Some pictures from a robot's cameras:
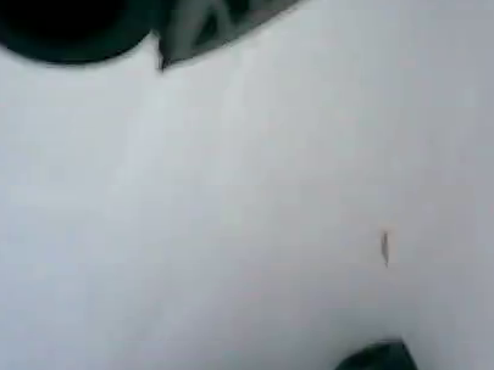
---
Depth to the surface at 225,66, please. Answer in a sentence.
Its depth is about 30.1 centimetres.
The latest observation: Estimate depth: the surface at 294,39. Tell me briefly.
Maybe 30.0 centimetres.
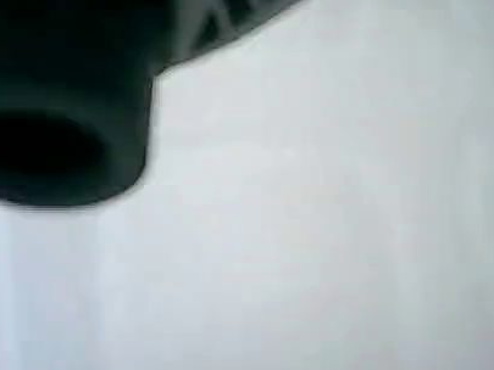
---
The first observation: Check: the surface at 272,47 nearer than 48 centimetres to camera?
Yes.
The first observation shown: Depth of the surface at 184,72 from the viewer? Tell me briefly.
30.2 centimetres, roughly.
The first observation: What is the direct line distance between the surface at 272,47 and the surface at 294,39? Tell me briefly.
Best guess: 1.3 centimetres.
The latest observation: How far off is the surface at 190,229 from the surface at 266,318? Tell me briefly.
Estimated: 4.9 centimetres.
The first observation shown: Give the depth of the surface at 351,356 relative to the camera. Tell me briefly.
Depth: 26.4 centimetres.
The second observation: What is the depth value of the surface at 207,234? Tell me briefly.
Depth: 22.6 centimetres.
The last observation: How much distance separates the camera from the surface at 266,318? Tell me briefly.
Somewhere near 22.9 centimetres.
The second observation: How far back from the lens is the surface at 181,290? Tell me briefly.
Close to 23.2 centimetres.
